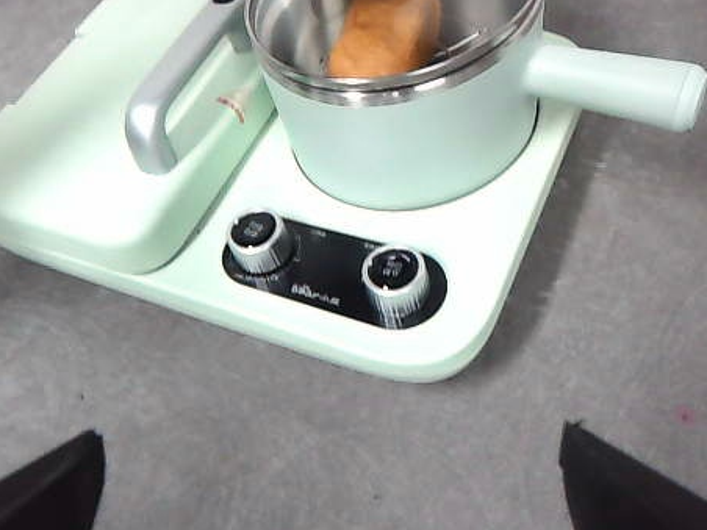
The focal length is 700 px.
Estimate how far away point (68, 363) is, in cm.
45.5
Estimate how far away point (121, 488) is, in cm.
39.9
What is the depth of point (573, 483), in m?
0.116
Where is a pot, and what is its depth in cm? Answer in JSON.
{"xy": [413, 144], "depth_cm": 35.9}
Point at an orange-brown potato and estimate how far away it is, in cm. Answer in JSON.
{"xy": [382, 25], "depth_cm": 37.0}
